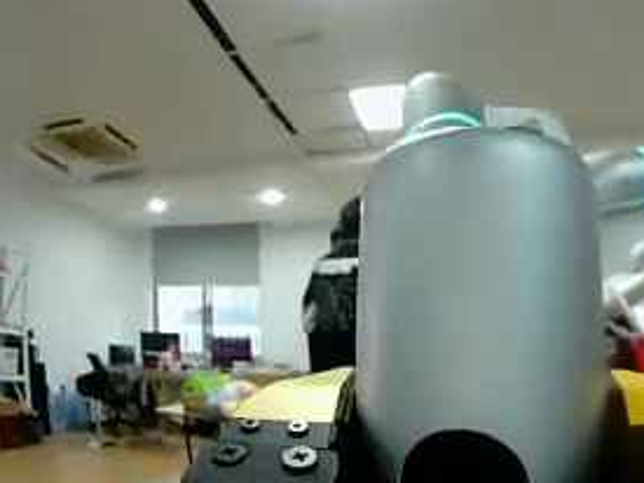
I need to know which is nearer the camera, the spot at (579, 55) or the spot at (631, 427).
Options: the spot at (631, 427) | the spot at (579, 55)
the spot at (631, 427)
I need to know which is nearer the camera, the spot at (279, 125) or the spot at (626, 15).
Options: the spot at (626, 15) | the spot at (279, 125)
the spot at (626, 15)
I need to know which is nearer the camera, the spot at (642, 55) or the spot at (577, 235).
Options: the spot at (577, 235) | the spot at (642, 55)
the spot at (577, 235)
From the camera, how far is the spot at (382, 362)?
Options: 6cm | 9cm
9cm
